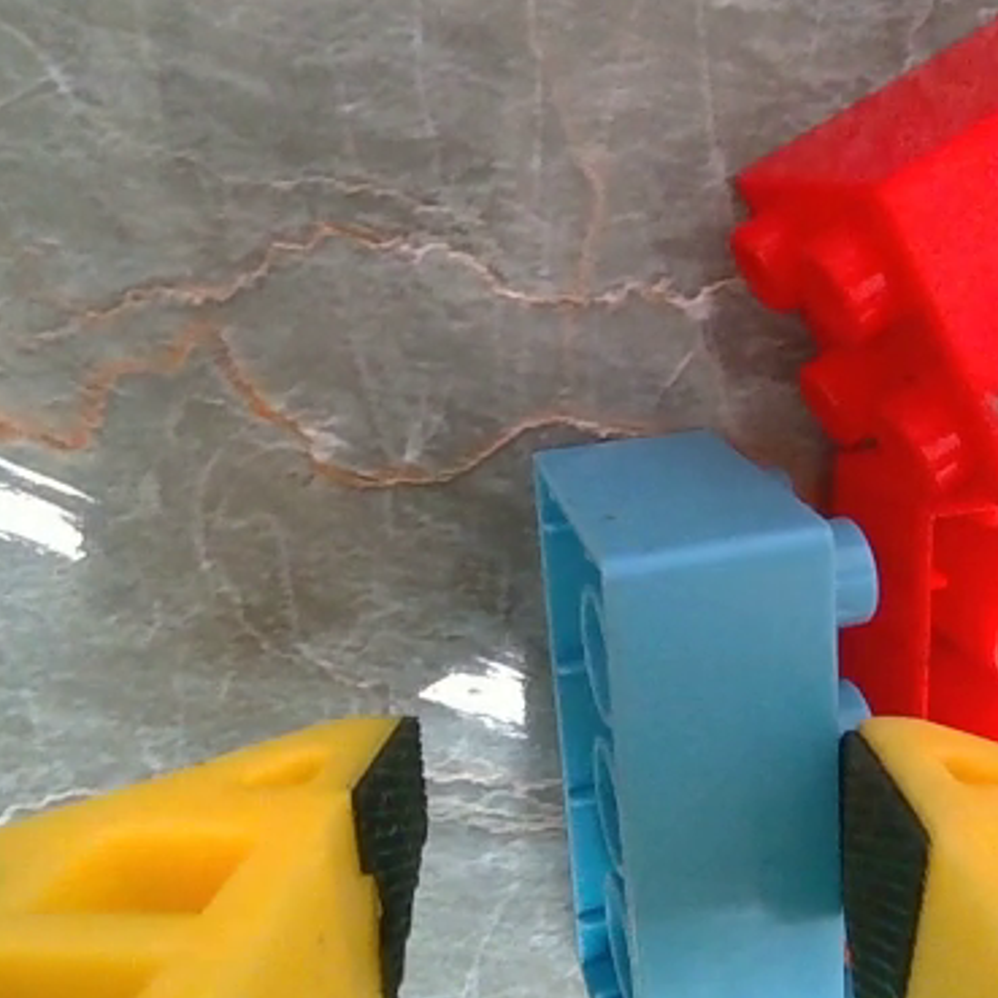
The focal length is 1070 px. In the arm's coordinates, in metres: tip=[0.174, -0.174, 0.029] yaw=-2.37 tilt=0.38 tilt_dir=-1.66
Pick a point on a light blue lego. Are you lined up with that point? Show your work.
Light blue lego: pixel (696, 726)
Spot straight below the gripper: (627, 769)
Offset right in the image ~ 0.003 m
Offset up in the image ~ 0.008 m
Image right, in the arm's axes = (cos(yaw), sin(yaw)) = (cos(-2.37), sin(-2.37)) = (-0.717, -0.697)
Image up, in the arm's axes = (-sin(yaw), cos(yaw)) = (0.697, -0.717)
Move = offset right * image right + offset up * image up = 0.003 * (-0.717, -0.697) + 0.008 * (0.697, -0.717) = (0.003, -0.008) m
Target = tip + move = (0.174, -0.174) + (0.003, -0.008) = (0.177, -0.182) m
Distance to move = sqrt(0.003**2 + (-0.008)**2) = 0.009 m
Lined up (within 0.02 m)? 0.009 < 0.02, so yes
